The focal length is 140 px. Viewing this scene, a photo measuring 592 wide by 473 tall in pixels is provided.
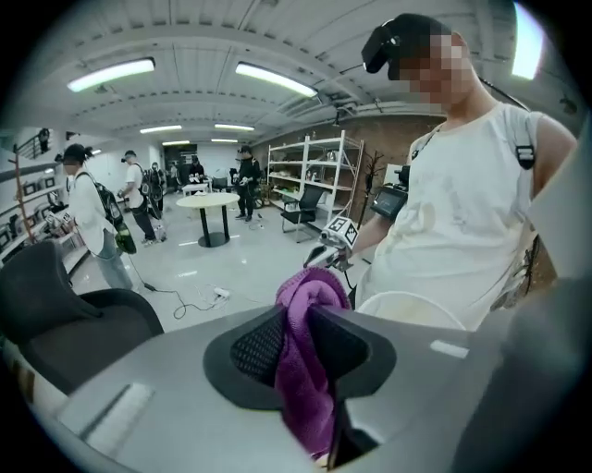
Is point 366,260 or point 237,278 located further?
point 366,260

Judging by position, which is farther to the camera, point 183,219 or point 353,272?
point 183,219

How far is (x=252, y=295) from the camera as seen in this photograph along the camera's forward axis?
1.395 m

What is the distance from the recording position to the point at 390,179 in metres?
1.550

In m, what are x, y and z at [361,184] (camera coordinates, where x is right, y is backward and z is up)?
(1.286, -2.510, 1.023)

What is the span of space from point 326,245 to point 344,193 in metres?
2.766

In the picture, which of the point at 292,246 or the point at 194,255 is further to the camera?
the point at 292,246

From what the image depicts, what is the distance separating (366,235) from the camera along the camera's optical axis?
17.46 inches

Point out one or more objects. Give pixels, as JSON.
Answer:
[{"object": "cloth", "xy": [310, 369]}]

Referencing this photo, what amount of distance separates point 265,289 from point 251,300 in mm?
210

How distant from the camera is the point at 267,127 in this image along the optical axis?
14.585ft

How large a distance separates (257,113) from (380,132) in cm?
343.3

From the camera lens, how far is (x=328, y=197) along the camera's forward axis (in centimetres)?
262.9

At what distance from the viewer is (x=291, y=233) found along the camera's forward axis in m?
2.906

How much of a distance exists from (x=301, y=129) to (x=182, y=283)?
4.692 meters

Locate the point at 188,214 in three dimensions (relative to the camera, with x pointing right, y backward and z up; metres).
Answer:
(-2.970, -3.270, 0.588)

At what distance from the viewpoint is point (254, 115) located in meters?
3.368

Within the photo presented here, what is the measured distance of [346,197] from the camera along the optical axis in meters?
2.808
